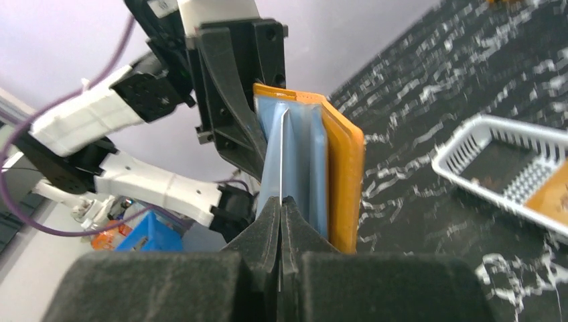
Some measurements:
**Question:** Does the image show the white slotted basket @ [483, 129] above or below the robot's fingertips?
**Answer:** In the image, the white slotted basket @ [483, 129] is above the robot's fingertips.

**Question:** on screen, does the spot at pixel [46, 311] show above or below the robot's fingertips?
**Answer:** In the picture, the spot at pixel [46, 311] is below the robot's fingertips.

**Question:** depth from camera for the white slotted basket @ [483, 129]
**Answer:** From the look of it, the white slotted basket is 404 millimeters from the camera.

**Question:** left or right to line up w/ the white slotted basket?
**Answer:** Compared with the jaws, the white slotted basket is off to the right.

